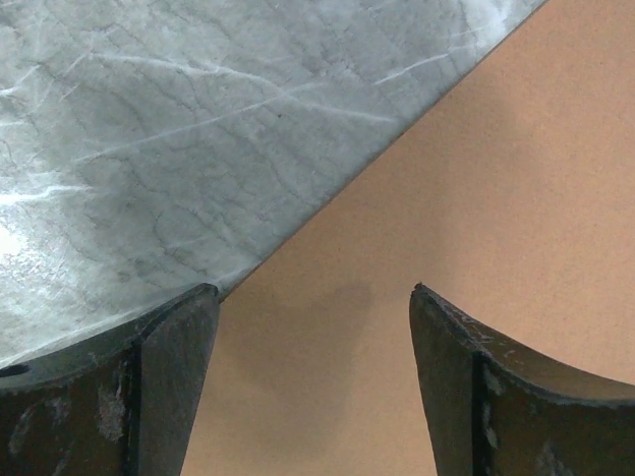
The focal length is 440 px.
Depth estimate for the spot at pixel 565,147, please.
It's about 19.2cm away.

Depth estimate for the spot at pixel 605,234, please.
It's about 22.1cm away.

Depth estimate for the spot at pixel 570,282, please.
It's about 22.2cm away.

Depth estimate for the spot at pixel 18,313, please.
It's about 13.1cm away.

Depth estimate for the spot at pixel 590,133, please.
It's about 19.6cm away.

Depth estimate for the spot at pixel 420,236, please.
It's about 17.6cm away.

